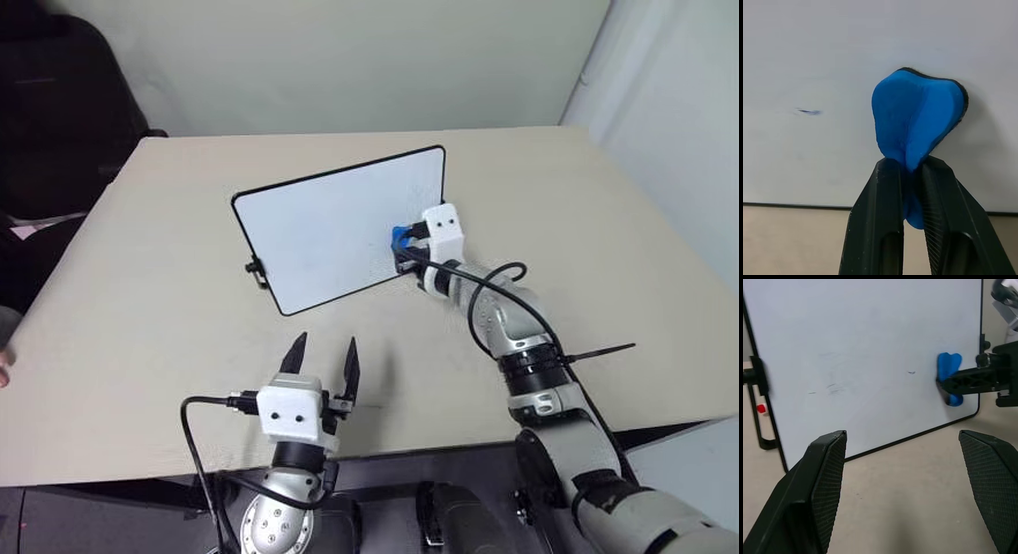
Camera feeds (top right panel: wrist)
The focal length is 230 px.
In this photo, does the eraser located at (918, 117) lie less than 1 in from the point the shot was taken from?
nope

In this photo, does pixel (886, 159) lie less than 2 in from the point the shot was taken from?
nope

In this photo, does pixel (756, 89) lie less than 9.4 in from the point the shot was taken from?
yep

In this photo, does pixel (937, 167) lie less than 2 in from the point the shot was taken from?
nope

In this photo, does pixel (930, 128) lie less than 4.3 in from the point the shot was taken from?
yep

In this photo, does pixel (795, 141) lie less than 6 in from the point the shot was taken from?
yep

